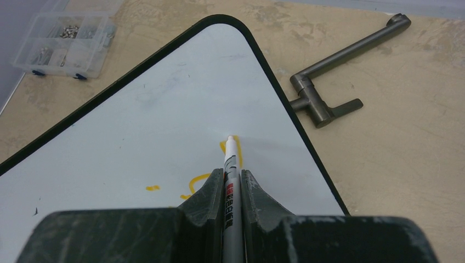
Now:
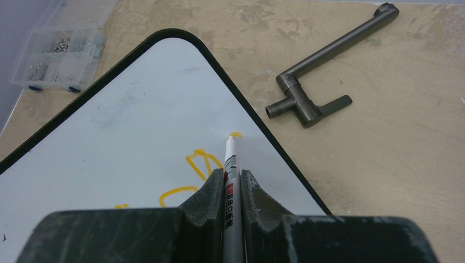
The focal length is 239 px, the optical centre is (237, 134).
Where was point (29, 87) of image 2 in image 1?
[33, 71]
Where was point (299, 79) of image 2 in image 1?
[313, 81]
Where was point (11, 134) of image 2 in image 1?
[9, 118]
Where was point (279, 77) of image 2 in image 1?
[294, 77]
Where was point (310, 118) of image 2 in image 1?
[323, 119]
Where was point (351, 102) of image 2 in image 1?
[362, 105]
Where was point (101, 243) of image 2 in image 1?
on the gripper
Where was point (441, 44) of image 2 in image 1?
[448, 56]
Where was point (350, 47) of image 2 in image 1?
[362, 54]
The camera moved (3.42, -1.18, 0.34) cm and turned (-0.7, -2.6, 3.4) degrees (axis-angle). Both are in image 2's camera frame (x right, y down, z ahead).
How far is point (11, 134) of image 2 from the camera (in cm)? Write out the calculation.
Match in image 1: (9, 118)
Lens distortion: small
Corrected for the turn = (9, 118) rotated by (0.7, 2.6, -3.4) degrees = (28, 128)
Shift in x = 28 - 11 = 17 px
Pixels from centre = 28 - 237 = -209 px
Depth = (focal length * move right - pixels from centre * move ahead) / shift = (239 * 3.42 - (-209) * 0.34) / 17 = (817.38 - (-71.06)) / 17 = 888.44 / 17 = 52.3 cm
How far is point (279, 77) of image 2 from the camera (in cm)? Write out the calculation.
Match in image 1: (294, 77)
Lens distortion: small
Corrected for the turn = (294, 77) rotated by (0.7, 2.6, -3.4) degrees = (302, 70)
Shift in x = 302 - 279 = 23 px
Pixels from centre = 302 - 237 = 65 px
Depth = (focal length * move right - pixels from centre * move ahead) / shift = (239 * 3.42 - 65 * 0.34) / 23 = (817.38 - 22.1) / 23 = 795.28 / 23 = 34.6 cm
